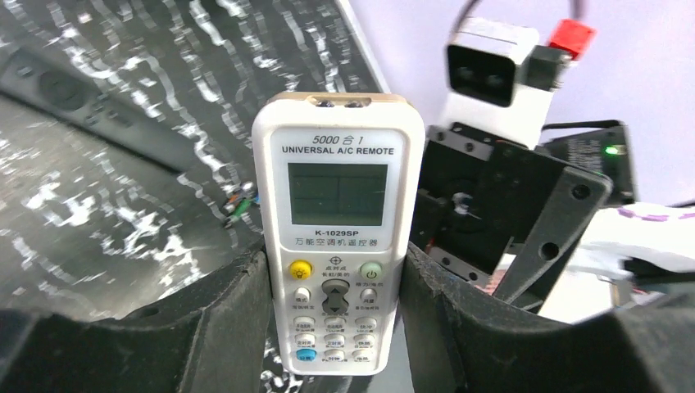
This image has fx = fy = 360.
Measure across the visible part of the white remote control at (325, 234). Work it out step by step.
Physical size ≈ 4.8 cm
Endpoints: (265, 234), (408, 234)
Apparent size = 408 - 265 = 143 px
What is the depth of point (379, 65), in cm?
70.5
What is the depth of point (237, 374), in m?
0.095
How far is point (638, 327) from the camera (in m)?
0.033
